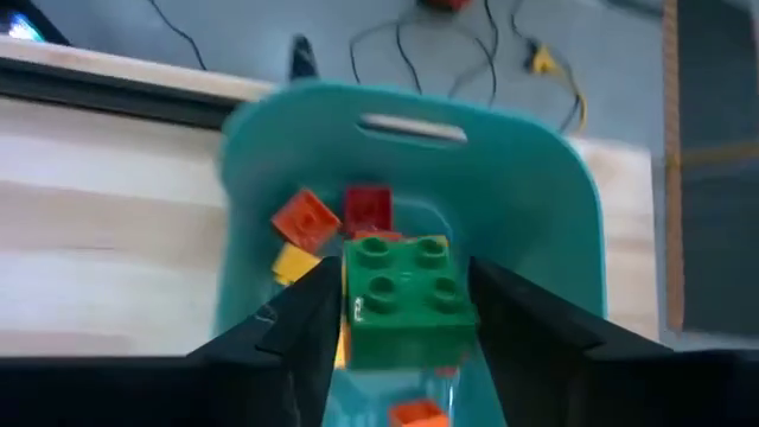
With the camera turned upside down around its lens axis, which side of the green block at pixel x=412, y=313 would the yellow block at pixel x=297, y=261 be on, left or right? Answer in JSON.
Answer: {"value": "right"}
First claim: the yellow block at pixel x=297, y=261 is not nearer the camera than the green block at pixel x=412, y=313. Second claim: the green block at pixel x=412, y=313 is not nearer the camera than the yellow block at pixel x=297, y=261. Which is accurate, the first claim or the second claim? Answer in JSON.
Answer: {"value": "the first claim"}
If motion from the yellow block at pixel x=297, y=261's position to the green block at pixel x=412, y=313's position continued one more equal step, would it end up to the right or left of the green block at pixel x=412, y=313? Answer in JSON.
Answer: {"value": "right"}
